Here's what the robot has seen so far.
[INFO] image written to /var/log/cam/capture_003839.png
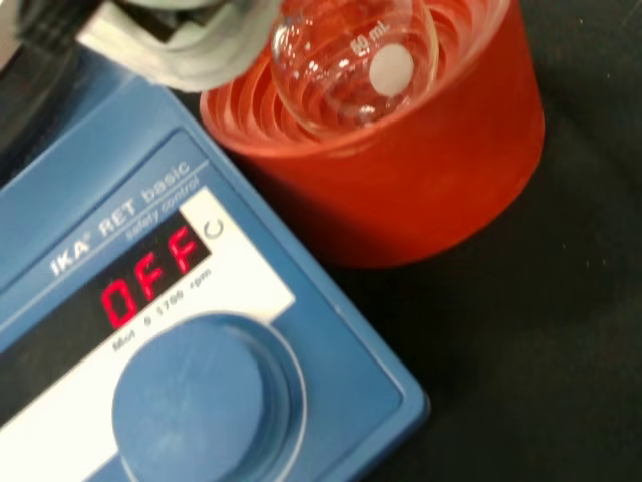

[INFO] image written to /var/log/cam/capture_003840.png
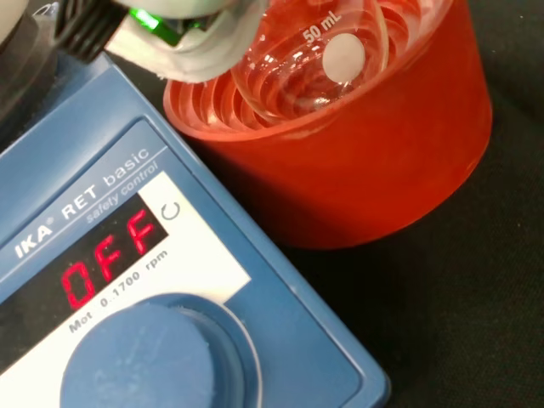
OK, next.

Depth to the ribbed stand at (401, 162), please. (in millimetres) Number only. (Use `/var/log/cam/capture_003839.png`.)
151

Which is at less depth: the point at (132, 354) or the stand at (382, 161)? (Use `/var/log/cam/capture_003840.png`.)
point at (132, 354)

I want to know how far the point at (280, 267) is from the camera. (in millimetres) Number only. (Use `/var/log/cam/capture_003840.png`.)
111

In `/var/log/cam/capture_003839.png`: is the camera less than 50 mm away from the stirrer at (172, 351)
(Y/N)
N.

